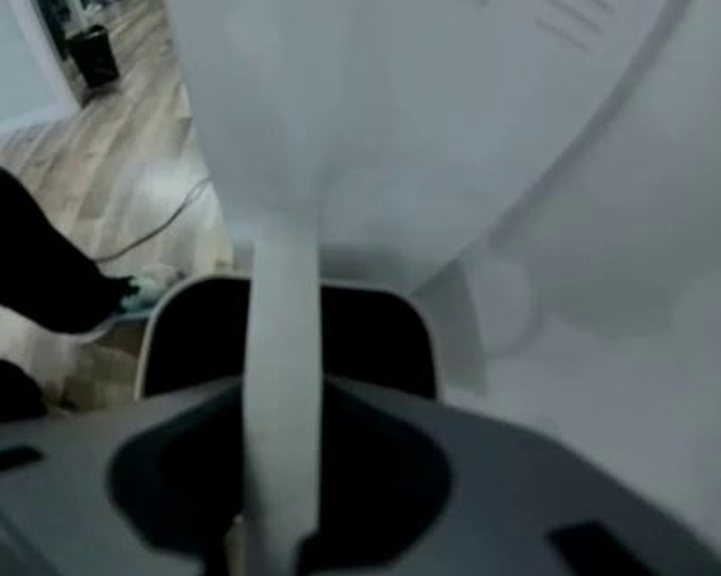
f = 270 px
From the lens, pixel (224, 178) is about 15.2 centimetres away.
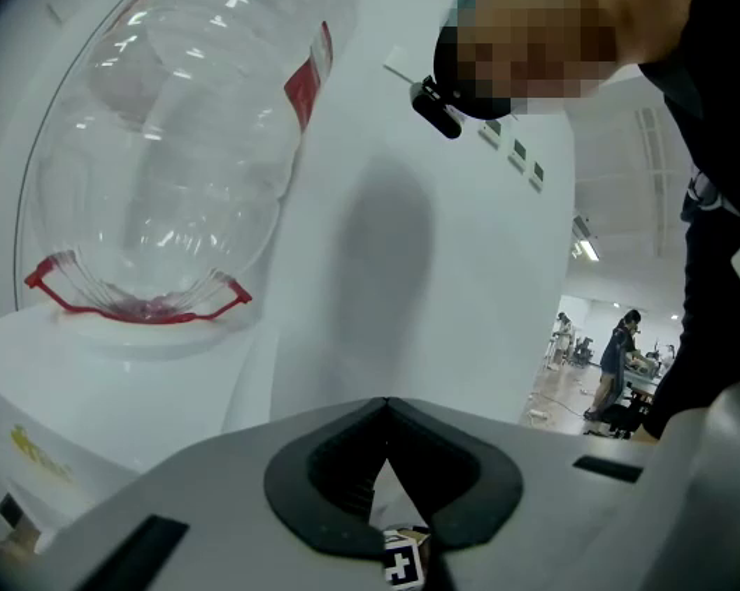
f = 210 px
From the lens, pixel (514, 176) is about 48.0 centimetres away.
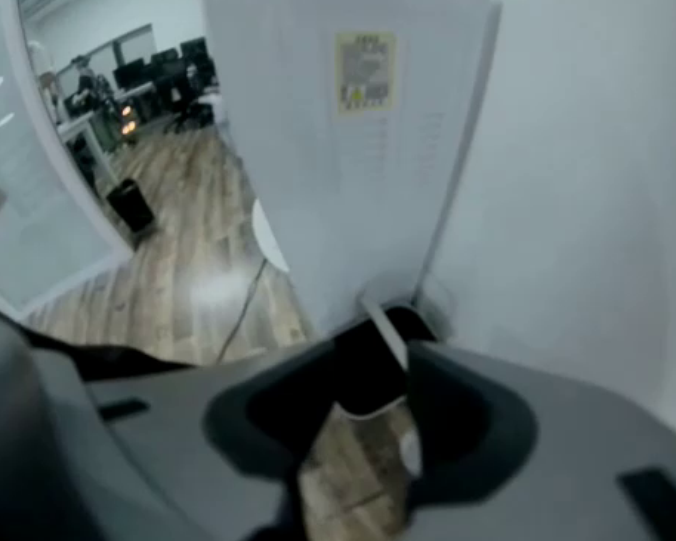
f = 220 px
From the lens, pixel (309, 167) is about 19.7 centimetres away.
